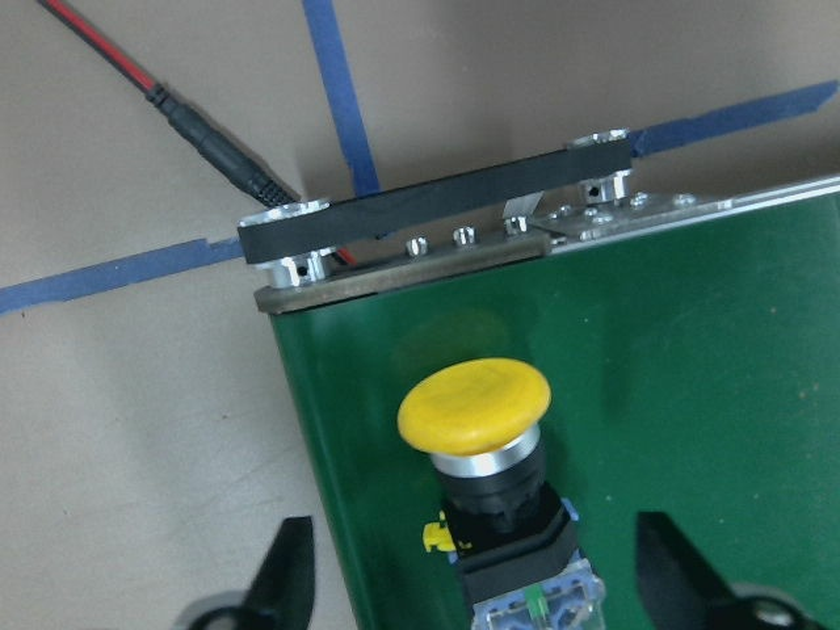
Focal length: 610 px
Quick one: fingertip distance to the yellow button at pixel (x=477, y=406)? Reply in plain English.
3cm from the fingertips.
